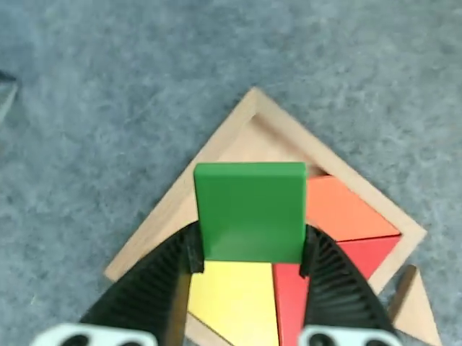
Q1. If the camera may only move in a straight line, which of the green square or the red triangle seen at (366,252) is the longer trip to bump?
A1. The red triangle.

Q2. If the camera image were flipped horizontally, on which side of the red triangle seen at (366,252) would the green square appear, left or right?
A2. Right.

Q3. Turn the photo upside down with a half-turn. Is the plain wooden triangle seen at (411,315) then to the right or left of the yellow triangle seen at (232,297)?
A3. Left.

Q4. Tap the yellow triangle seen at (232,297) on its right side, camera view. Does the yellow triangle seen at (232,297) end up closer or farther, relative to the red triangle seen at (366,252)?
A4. Farther.

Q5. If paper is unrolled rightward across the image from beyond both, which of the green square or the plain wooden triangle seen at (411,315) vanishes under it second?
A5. The plain wooden triangle.

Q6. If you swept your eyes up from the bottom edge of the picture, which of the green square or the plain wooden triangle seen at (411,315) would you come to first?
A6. The plain wooden triangle.

